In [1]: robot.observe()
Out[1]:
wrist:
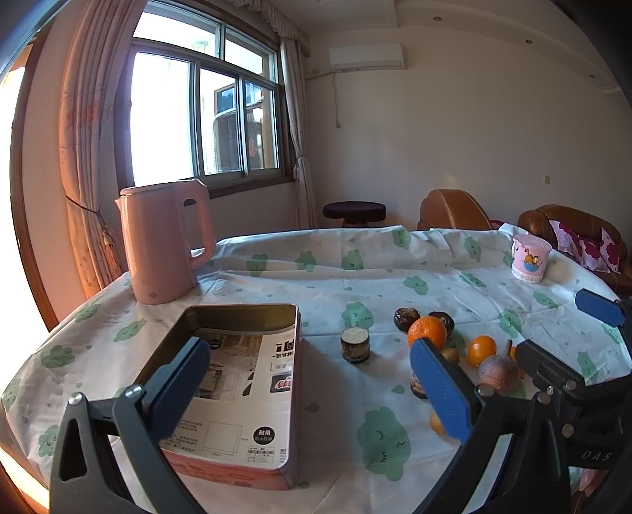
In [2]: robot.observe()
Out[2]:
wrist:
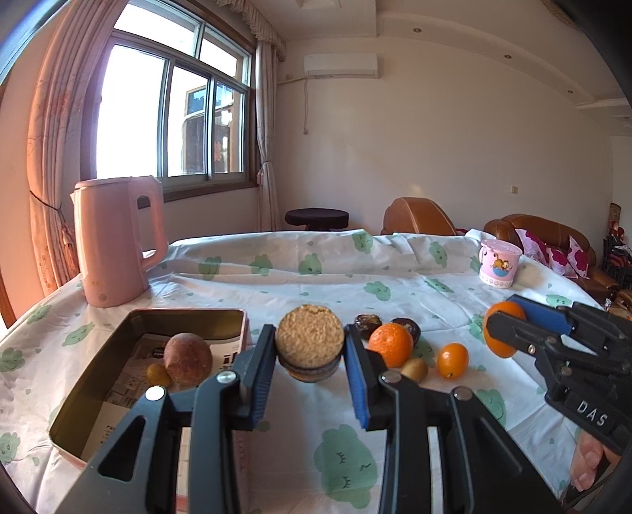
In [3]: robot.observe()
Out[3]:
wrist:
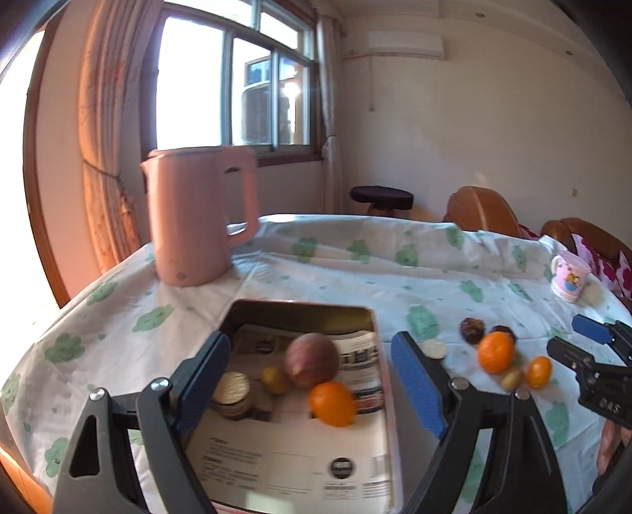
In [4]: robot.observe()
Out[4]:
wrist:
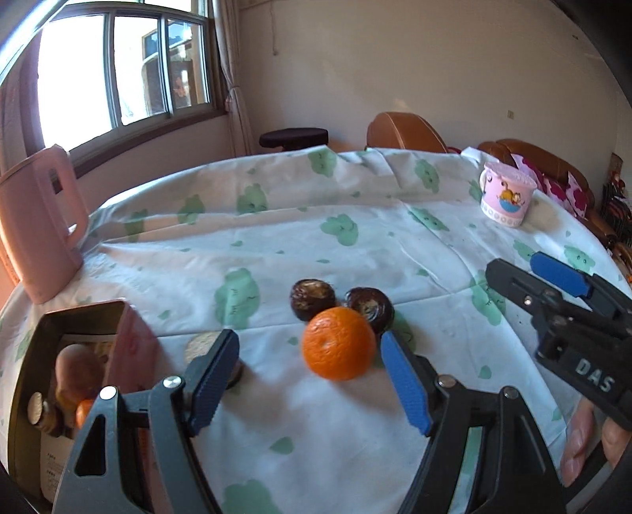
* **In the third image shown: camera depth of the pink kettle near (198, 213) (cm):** 33
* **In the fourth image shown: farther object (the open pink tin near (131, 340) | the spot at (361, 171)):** spot at (361, 171)
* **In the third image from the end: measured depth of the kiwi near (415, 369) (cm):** 20
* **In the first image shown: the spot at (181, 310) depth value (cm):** 36
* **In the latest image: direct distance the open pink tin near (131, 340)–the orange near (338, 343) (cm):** 14
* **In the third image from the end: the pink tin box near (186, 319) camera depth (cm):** 24
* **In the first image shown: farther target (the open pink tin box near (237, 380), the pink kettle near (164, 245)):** pink kettle
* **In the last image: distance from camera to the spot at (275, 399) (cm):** 14
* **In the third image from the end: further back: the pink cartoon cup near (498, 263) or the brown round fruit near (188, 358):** pink cartoon cup
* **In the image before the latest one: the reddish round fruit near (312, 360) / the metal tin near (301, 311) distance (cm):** 7
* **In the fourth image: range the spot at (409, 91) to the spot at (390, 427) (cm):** 255
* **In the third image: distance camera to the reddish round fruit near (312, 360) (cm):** 18
